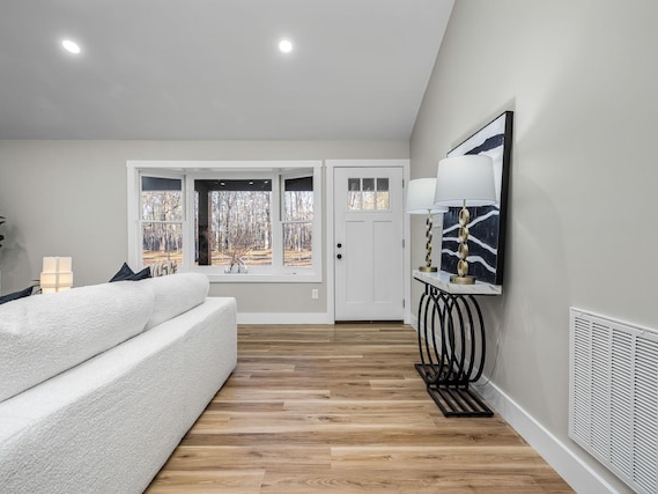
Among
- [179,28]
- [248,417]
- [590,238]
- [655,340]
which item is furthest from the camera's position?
[179,28]

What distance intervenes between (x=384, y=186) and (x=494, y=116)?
218cm

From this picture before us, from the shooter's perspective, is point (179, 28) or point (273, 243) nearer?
point (179, 28)

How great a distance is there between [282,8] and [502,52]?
5.90 feet

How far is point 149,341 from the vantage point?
5.20ft

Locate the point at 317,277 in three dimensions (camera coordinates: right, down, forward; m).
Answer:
(-0.14, 0.36, 4.31)

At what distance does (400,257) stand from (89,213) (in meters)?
3.76

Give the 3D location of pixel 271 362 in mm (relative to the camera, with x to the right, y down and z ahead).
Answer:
(-480, 958, 2966)

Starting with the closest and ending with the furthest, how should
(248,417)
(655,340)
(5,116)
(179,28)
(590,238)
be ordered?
(655,340) → (590,238) → (248,417) → (179,28) → (5,116)

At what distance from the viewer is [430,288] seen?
8.95ft

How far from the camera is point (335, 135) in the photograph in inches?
166

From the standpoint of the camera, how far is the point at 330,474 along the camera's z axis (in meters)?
1.55

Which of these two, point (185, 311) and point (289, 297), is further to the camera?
point (289, 297)

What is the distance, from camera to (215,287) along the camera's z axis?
4356 millimetres

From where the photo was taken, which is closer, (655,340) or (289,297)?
(655,340)

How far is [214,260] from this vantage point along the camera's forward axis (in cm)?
466

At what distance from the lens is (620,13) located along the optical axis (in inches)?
49.3

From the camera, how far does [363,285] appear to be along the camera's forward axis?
433 cm

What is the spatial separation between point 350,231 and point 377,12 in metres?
2.22

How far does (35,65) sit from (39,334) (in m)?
3.57

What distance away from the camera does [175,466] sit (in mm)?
1600

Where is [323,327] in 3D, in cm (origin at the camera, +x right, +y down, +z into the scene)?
(-7, 93, 413)

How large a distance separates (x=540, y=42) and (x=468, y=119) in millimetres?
870
